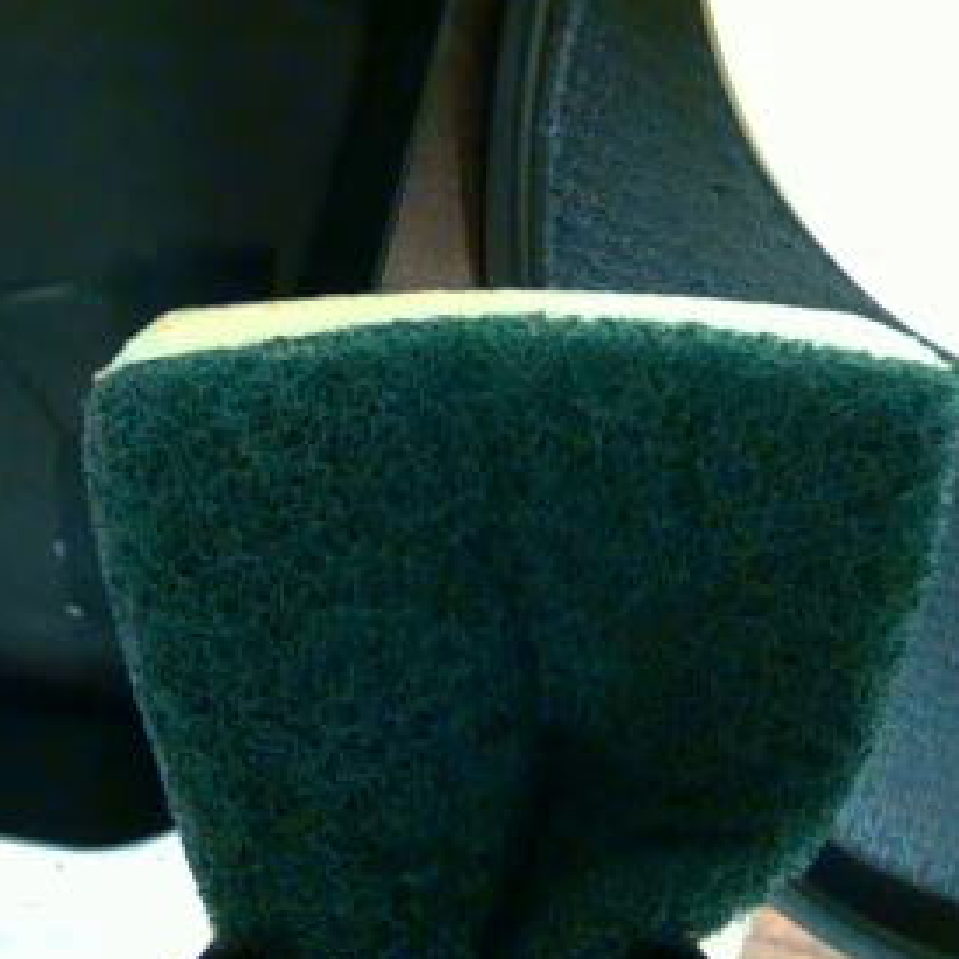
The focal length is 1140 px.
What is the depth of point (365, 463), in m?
0.073
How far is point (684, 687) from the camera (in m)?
0.079
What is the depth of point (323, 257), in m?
0.207
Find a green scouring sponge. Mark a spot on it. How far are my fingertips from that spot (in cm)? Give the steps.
Where the fingertips would meet: pixel (434, 947), depth ≈ 9.5 cm
Green scouring sponge: pixel (519, 526), depth ≈ 7.6 cm
Forward = object depth - fingertip depth = 7.6 - 9.5 = -1.9 cm
Right of the fingertips ≈ 0.6 cm
Down from the fingertips ≈ -3.5 cm
Total distance = √(forward² + right² + down²) = √((-1.9)² + 0.6² + (-3.5)²) = 4.0 cm
